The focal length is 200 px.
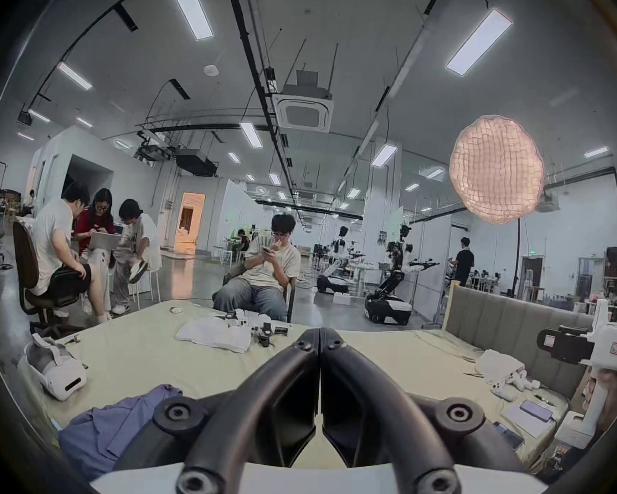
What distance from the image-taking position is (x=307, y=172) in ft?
28.400

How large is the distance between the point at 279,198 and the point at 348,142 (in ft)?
12.193

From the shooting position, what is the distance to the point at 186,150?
542.6 centimetres

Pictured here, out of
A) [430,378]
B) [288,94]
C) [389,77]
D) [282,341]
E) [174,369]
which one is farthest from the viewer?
[389,77]

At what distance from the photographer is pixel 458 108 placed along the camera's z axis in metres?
3.373

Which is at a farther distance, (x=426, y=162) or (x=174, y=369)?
(x=426, y=162)

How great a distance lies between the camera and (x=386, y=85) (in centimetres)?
364.3

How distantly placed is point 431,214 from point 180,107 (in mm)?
11282

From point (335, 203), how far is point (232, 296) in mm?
7369

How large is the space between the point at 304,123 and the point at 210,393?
13.162ft

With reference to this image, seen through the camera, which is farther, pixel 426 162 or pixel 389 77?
pixel 426 162

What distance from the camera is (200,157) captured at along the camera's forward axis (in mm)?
5695

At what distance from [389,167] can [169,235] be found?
8.355 meters

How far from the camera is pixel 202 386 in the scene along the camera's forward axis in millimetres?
480

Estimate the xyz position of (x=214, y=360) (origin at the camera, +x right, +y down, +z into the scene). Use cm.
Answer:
(-36.2, 43.4, 64.6)

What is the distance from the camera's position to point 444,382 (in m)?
0.591

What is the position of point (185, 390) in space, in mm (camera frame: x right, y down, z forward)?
(-375, 431, 433)

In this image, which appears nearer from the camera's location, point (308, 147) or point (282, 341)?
point (282, 341)

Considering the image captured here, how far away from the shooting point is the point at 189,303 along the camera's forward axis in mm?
1161

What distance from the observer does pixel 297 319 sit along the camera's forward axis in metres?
2.658

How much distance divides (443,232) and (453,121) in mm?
3902

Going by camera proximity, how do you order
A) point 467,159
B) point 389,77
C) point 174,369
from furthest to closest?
point 389,77 > point 467,159 > point 174,369

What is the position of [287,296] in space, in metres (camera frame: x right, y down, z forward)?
(-0.181, 0.412, 1.656)
